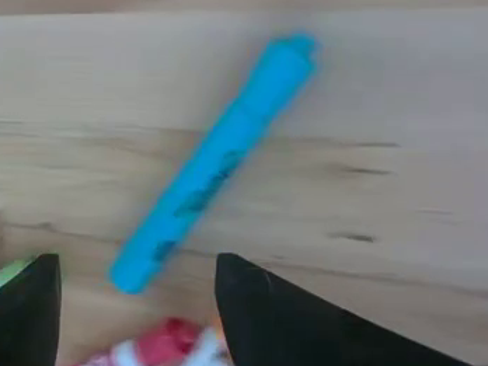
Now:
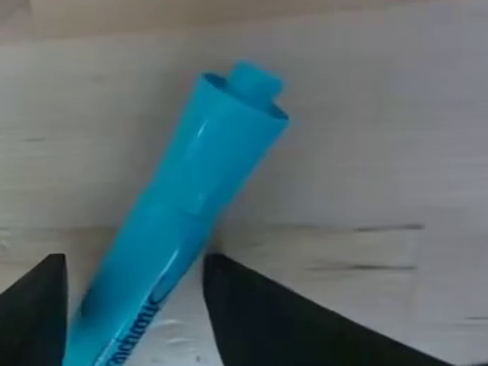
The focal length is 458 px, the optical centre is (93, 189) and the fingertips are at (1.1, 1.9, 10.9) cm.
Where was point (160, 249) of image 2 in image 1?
[236, 137]
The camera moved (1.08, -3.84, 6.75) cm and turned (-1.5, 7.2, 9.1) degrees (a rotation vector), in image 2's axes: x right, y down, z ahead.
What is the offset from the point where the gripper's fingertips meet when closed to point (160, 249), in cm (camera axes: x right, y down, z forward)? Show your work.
Match in image 1: (236, 137)
Lens distortion: small
Without the rotation = (236, 137) rotated by (1.5, -7.2, -9.1) degrees = (165, 110)
Parallax in y = 110 - 249 = -139 px
Pixels from centre = 110 - 189 = -79 px
Depth = (focal length * move down - pixels from centre * move ahead) / parallax = (458 * (-3.84) - (-79) * 6.75) / (-139) = (-1758.72 - (-533.25)) / (-139) = -1225.47 / (-139) = 8.8 cm
Right of the camera = (x - centre x) * depth / focal length = (160 - 93) * 8.8 / 458 = 1.3 cm
Down from the camera = (y - centre y) * depth / focal length = (249 - 189) * 8.8 / 458 = 1.2 cm
Offset = (right, down, depth) - fingertips = (1.3, 1.2, 8.8) - (1.1, 1.9, 10.9) = (0.2, -0.7, -2.1) cm
Is that point where the fingertips would close? maybe
